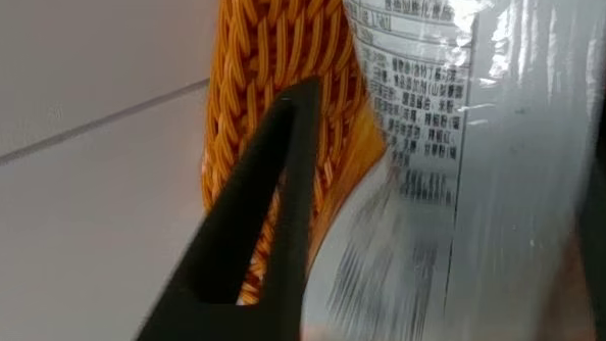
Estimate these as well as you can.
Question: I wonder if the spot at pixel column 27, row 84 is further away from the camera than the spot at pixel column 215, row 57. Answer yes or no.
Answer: no

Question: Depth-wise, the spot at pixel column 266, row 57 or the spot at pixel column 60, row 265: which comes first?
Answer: the spot at pixel column 266, row 57

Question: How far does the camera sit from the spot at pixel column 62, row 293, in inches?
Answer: 9.8 inches

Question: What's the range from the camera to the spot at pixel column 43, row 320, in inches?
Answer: 10.0 inches

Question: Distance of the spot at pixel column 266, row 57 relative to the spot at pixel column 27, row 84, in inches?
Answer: 2.5 inches

